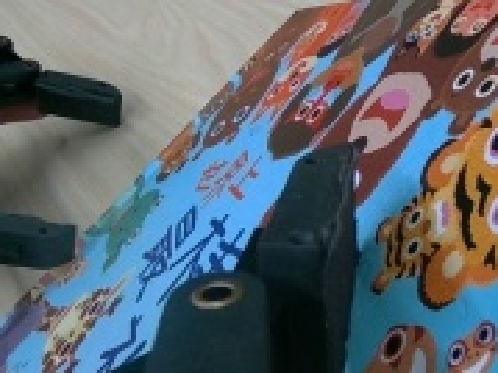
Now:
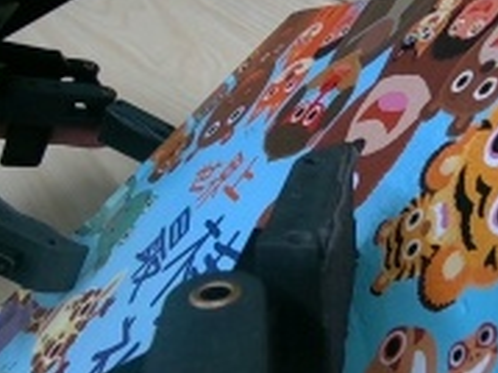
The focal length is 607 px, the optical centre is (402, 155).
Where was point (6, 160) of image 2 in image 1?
out of view
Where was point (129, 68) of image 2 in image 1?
[91, 33]
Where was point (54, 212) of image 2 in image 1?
[30, 198]
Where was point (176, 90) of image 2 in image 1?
[140, 55]
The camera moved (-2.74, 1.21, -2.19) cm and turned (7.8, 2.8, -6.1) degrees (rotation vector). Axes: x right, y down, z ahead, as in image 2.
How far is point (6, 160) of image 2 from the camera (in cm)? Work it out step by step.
In image 1: out of view, so can't triangulate
Estimated depth ≈ 28.6 cm
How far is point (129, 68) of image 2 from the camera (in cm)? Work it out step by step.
In image 1: (91, 33)
Lens distortion: small
With the camera's turn undone = (91, 33) rotated by (-7.8, -2.8, 6.1) degrees = (70, 81)
Disparity in x = 70 - 129 = -59 px
Pixels from centre = 70 - 402 = -332 px
Depth = (focal length · move right - pixels from centre · move ahead) / disparity = (607 · (-2.74) - (-332) · (-2.19)) / (-59) = (-1663.18 - 727.08) / (-59) = -2390.26 / (-59) = 40.5 cm
